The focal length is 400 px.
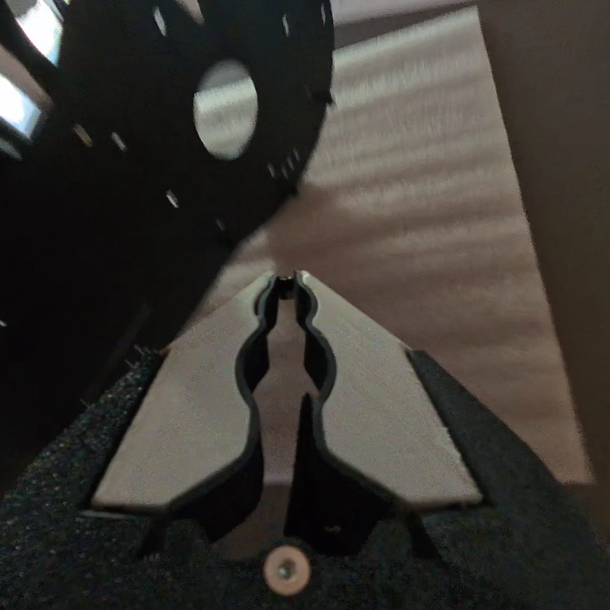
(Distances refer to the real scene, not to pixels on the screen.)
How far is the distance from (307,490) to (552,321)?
0.15 meters

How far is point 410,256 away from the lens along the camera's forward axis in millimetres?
228

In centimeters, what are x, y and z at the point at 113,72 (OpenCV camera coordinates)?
(-7.0, -8.4, 14.5)

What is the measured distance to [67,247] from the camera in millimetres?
165

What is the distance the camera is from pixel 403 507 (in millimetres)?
62

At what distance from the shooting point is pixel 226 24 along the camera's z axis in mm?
169

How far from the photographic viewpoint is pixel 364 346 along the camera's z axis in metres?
0.10

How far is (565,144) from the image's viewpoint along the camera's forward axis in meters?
0.22

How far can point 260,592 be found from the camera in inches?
1.91

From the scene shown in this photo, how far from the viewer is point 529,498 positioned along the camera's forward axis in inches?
2.53

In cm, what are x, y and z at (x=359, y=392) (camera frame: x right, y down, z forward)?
(1.1, 1.9, 8.4)

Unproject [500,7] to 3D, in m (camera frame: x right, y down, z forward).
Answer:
(0.124, -0.189, 0.266)

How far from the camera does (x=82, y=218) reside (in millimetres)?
164
